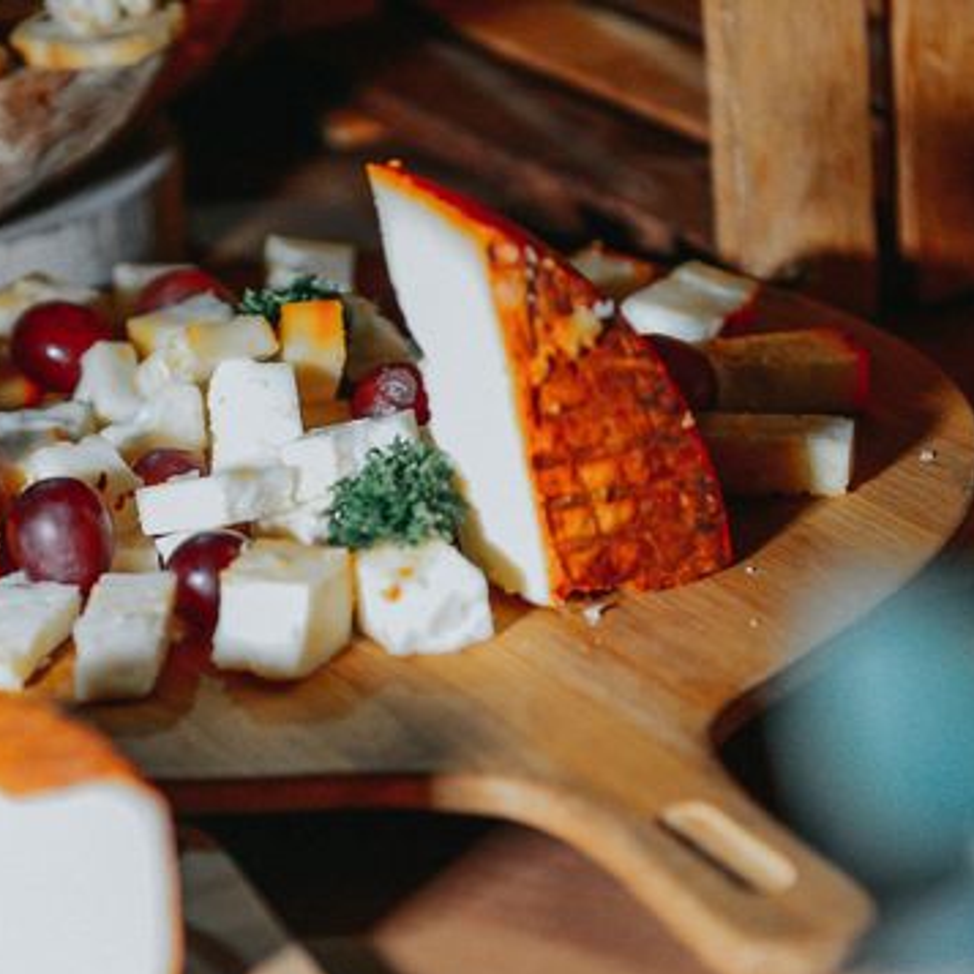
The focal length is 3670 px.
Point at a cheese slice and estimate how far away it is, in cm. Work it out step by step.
Pixel: (547, 407)
Edge pixels: (394, 167), (656, 587)
Span in pixels = √((656 - 394)² + (587 - 167)²) = 495 px
True span ≈ 11.6 cm
Depth = focal length × true span / span in pixels = 3670 × 11.6 / 495 = 86.0 cm
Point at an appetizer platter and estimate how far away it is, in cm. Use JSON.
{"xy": [366, 538], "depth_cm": 86.6}
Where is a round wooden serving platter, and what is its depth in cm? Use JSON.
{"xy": [487, 707], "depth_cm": 83.9}
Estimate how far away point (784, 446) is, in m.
0.910
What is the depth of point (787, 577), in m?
0.881
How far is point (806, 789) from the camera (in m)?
0.848
